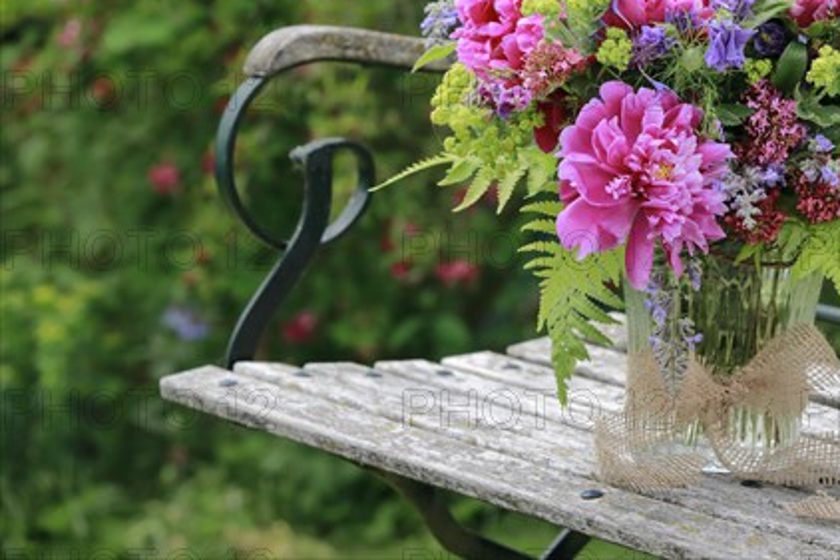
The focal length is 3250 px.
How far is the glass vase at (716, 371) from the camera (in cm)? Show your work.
Endpoints: (627, 349), (829, 349)
Physical size ~ 15.5 cm
Apparent size = 829 - 627 = 202 px
Distance = focal length * physical size / apparent size = 3250 * 15.5 / 202 = 249.4 cm
